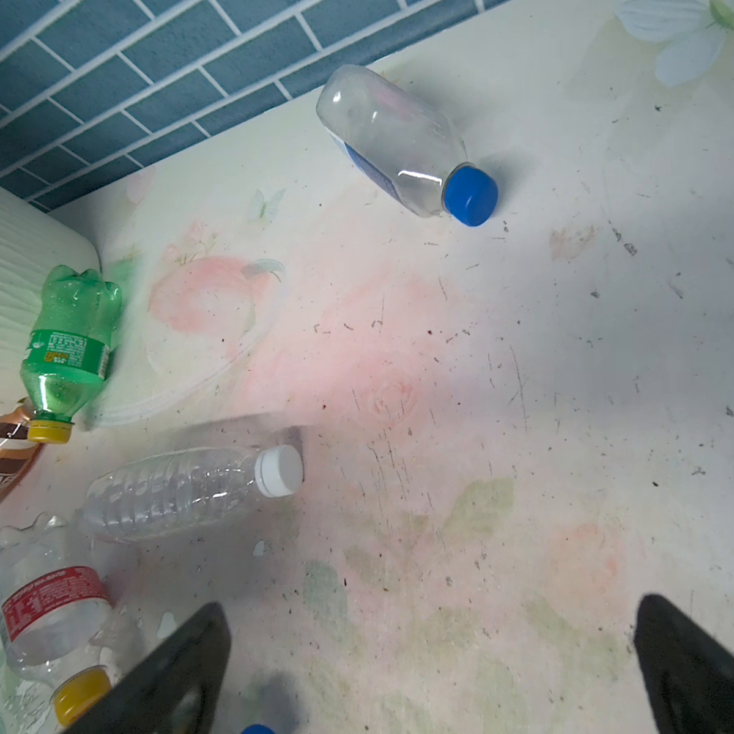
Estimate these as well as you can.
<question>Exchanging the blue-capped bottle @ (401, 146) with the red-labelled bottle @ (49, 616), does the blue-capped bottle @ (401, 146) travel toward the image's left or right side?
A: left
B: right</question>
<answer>A</answer>
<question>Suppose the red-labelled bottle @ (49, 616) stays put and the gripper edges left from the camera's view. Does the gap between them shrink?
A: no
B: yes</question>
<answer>B</answer>
